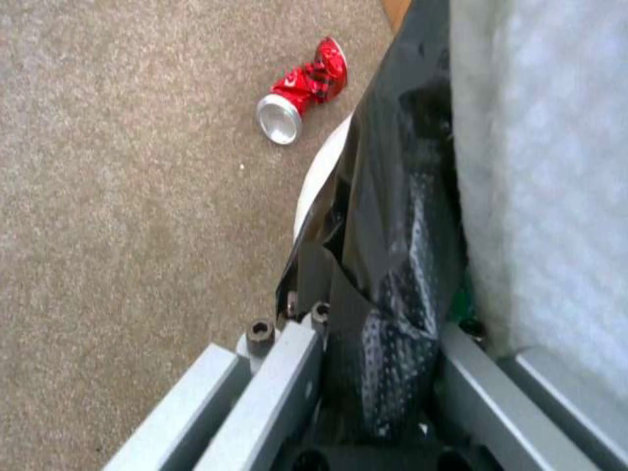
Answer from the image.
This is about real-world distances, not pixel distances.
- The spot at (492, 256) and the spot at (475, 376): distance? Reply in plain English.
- A string stretched from the spot at (492, 256) to the spot at (475, 376) would measure 2.2 cm.
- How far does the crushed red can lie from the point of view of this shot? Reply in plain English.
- The distance from the camera to the crushed red can is 37.8 cm.
